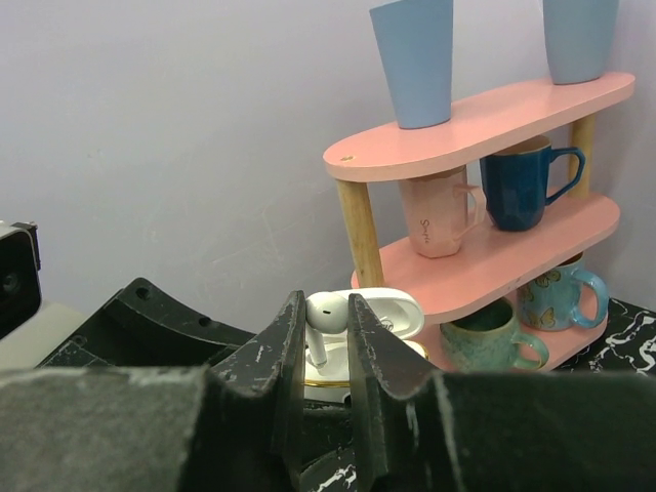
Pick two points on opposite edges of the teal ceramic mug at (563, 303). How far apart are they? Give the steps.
Real size ≈ 12.3 cm
Endpoints: (527, 324), (602, 281)
Size in pixels = √((602 − 527)² + (324 − 281)²) = 86 px
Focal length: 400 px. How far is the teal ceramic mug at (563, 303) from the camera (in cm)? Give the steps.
Distance from the camera = focal length × real size / size in pixels = 400 × 12.3 / 86 = 57.2 cm
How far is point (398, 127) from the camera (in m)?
0.480
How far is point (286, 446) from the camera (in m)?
0.074
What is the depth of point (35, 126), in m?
0.459
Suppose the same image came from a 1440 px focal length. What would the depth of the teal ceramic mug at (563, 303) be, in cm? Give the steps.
Distance from the camera = focal length × real size / size in pixels = 1440 × 12.3 / 86 = 206.0 cm
